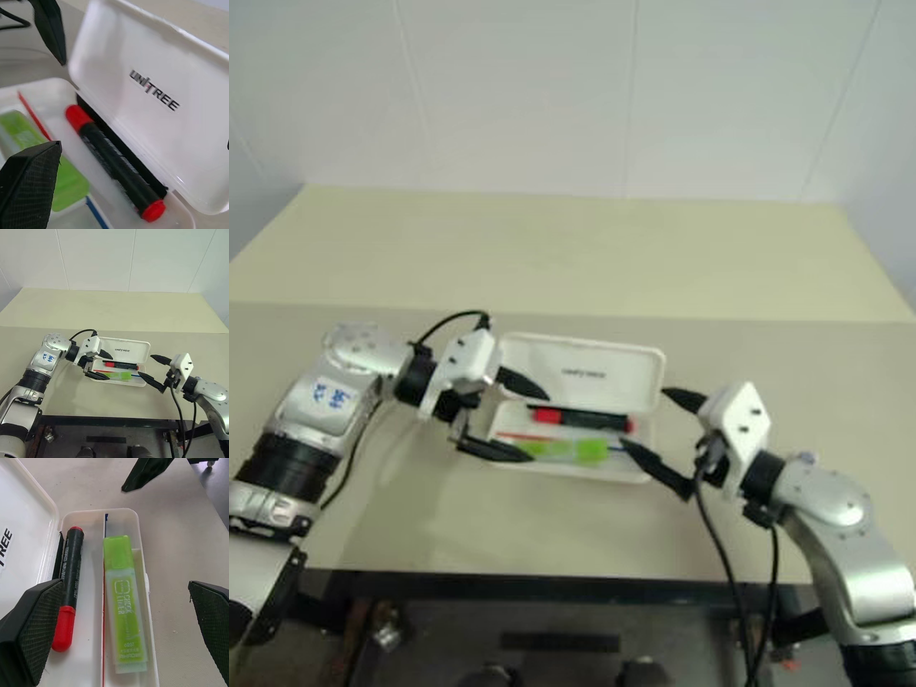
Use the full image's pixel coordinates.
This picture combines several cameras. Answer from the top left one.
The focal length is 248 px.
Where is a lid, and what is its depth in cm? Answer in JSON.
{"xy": [191, 103], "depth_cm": 16.5}
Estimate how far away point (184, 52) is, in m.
0.167
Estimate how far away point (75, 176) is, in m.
0.156
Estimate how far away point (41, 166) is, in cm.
8.0
